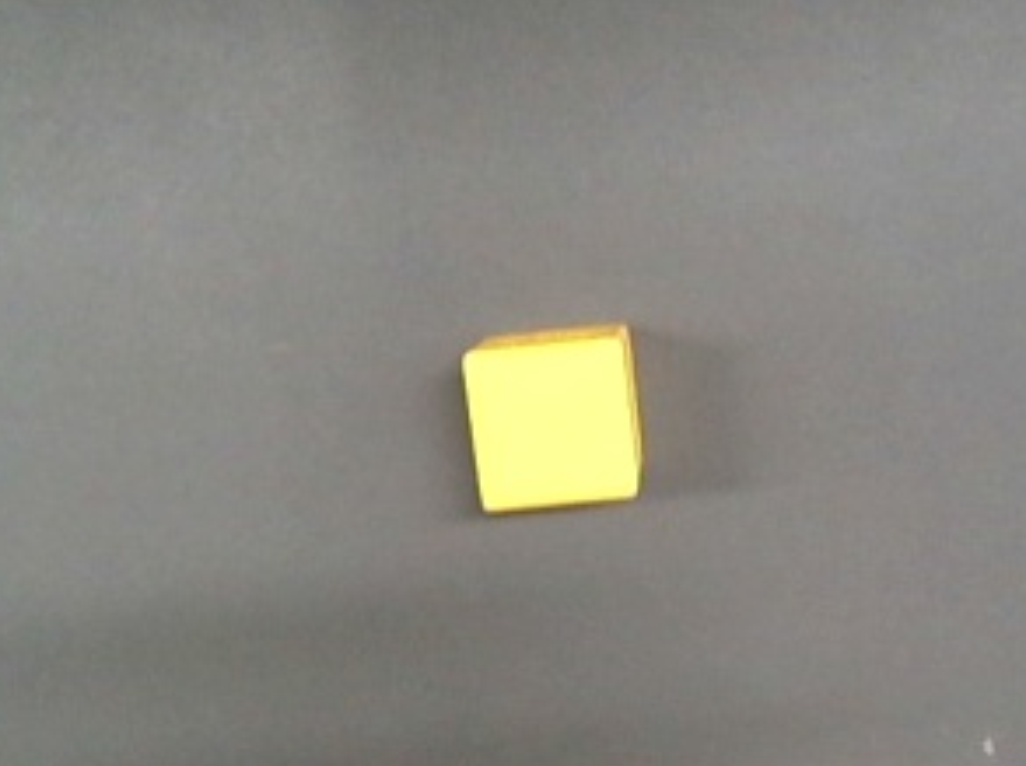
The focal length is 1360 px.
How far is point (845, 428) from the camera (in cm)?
47.1
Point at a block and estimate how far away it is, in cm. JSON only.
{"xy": [558, 389], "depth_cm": 42.2}
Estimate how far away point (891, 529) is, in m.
0.48
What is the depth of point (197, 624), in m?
0.49
